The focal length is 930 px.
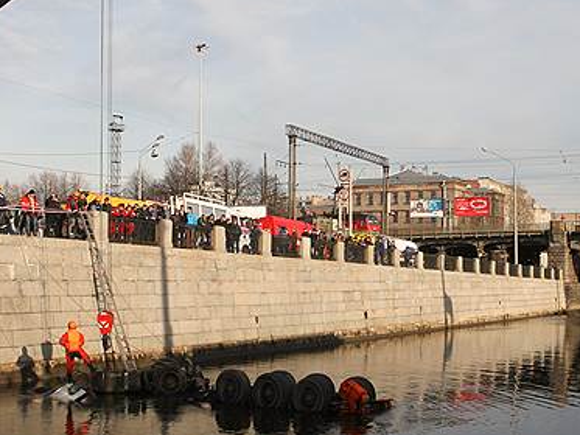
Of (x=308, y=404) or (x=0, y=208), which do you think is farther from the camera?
(x=0, y=208)

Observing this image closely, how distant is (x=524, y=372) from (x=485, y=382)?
4171 millimetres

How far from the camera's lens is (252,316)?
3831cm

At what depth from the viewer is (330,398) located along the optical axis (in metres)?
20.1

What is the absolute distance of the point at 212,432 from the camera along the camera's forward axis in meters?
18.2

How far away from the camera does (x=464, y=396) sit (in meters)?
24.8

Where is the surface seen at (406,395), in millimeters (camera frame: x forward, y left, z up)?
(24774, -3152, -4818)

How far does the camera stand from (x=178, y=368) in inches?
922

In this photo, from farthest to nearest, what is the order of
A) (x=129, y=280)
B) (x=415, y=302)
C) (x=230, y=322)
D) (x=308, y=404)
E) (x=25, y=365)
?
(x=415, y=302) > (x=230, y=322) > (x=129, y=280) > (x=25, y=365) > (x=308, y=404)

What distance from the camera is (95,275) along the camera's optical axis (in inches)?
1146

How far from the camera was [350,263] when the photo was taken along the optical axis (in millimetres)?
48285

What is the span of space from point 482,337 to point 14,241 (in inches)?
1258

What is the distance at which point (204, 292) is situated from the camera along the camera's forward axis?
34971 mm

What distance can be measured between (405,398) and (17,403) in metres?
9.75

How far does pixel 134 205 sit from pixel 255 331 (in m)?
8.89

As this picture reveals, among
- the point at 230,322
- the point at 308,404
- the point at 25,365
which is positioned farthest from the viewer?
the point at 230,322

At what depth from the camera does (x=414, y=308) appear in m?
55.7

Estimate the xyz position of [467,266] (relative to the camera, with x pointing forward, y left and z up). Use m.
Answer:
(67.46, -12.97, -3.61)

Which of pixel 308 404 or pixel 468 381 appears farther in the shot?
pixel 468 381

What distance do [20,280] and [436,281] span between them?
37581 mm

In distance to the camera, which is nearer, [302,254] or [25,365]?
[25,365]

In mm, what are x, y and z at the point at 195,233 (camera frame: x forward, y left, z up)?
(35453, 3627, -643)

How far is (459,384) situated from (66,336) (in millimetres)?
11776
